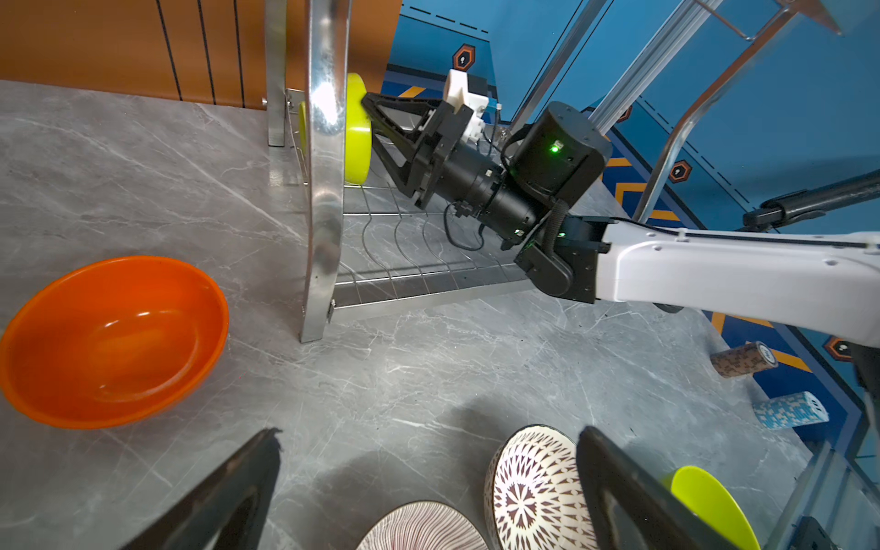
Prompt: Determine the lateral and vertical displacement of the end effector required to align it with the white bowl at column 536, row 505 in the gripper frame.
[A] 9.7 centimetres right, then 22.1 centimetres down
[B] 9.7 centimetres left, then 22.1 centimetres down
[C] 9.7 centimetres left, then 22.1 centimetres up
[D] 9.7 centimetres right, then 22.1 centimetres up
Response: A

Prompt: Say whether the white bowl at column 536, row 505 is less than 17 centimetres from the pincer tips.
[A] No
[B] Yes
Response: A

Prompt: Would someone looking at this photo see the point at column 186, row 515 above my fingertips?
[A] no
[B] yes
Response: A

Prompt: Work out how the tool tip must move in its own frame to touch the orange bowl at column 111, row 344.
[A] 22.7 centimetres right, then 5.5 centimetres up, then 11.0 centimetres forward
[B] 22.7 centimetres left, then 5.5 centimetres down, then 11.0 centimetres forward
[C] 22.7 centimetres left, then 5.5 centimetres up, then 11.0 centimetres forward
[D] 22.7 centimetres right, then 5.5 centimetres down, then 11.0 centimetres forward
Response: B

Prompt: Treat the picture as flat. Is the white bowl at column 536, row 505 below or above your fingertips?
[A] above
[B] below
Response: B

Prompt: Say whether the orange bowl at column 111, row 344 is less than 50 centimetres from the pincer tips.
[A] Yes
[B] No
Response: A

